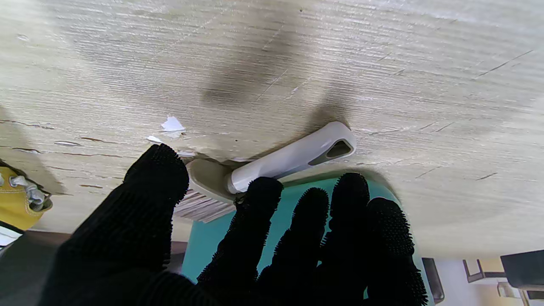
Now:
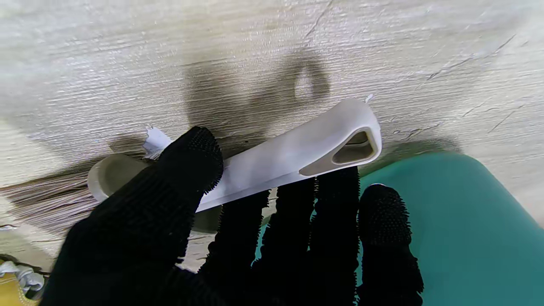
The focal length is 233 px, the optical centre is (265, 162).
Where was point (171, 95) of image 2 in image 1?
[191, 101]
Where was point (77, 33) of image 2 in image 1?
[142, 57]
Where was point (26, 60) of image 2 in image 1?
[102, 61]
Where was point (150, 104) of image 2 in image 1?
[175, 103]
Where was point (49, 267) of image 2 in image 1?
[51, 189]
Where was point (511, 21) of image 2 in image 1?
[427, 116]
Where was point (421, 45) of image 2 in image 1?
[365, 115]
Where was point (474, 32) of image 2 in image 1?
[401, 116]
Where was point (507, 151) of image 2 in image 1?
[432, 194]
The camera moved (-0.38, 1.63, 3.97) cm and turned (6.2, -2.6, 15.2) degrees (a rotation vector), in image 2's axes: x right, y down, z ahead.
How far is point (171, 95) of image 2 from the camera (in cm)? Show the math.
Same point in image 1: (191, 101)
Lens distortion: small
Corrected for the turn = (191, 101) rotated by (-6.2, 2.6, -15.2) degrees = (194, 147)
Shift in y = 147 - 95 = 52 px
Pixels from centre = 147 - 162 = -15 px
Depth = (focal length * move down - pixels from centre * move ahead) / shift = (233 * 1.63 - (-15) * 3.97) / 52 = (379.79 - (-59.55)) / 52 = 439.34 / 52 = 8.4 cm
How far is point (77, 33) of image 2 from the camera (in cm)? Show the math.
Same point in image 1: (142, 57)
Lens distortion: small
Corrected for the turn = (142, 57) rotated by (-6.2, 2.6, -15.2) degrees = (140, 120)
Shift in y = 120 - 33 = 87 px
Pixels from centre = 120 - 162 = -42 px
Depth = (focal length * move down - pixels from centre * move ahead) / shift = (233 * 1.63 - (-42) * 3.97) / 87 = (379.79 - (-166.74)) / 87 = 546.53 / 87 = 6.3 cm
